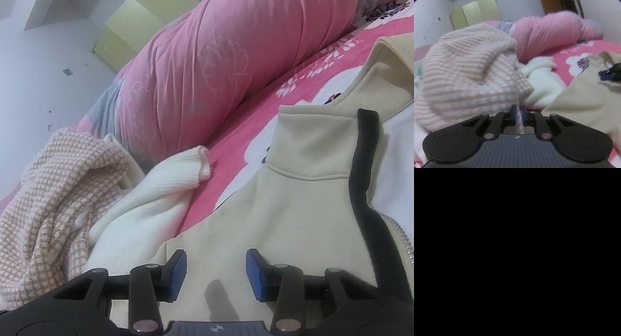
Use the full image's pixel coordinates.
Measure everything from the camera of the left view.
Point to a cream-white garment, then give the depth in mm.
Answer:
(154, 201), 336 mm

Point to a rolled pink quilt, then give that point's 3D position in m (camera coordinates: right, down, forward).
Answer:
(219, 54), at (0.019, -0.191, 0.381)

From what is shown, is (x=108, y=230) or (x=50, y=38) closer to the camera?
(x=108, y=230)

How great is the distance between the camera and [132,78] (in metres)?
0.456

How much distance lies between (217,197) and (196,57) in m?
0.247

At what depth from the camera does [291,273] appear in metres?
0.084

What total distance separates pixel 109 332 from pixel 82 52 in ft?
7.846

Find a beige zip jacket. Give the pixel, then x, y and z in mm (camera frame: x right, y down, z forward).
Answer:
[285, 201], at (51, 21, 153)

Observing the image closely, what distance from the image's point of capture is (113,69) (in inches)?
78.03

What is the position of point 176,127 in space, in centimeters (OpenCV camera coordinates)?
(-5.9, -7.8, 46.6)

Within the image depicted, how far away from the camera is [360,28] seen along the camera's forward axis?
1.125 feet

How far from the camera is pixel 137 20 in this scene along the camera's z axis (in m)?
1.688

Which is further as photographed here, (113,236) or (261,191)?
(113,236)

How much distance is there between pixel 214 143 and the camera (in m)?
0.466

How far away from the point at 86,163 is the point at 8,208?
0.783 feet

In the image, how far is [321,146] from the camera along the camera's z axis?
14.7 centimetres

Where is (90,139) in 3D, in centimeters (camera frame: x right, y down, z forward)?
(-22.5, -6.0, 43.7)

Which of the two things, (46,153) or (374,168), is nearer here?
(374,168)

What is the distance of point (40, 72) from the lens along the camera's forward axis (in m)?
1.487

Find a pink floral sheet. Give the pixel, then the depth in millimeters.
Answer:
(235, 136), 401 millimeters

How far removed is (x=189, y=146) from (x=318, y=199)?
378 millimetres
